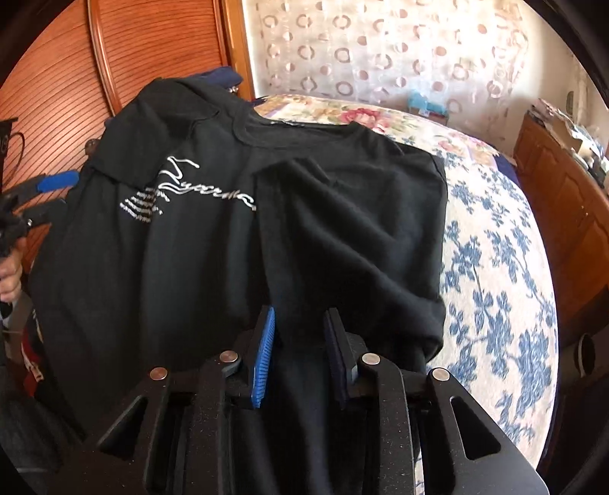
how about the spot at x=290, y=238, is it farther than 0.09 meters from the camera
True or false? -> True.
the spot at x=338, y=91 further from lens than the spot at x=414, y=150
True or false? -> True.
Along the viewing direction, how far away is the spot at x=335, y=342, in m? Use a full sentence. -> From where the picture was taken, the spot at x=335, y=342 is about 0.086 meters away.
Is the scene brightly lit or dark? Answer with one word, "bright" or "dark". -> bright
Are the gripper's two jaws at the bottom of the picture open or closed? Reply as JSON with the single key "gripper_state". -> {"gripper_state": "open"}
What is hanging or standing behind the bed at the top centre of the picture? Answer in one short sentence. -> It is a pale curtain with a pattern of brownish rings and dots.
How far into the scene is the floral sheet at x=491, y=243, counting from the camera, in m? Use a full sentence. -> The floral sheet at x=491, y=243 has a depth from the camera of 0.164 meters.
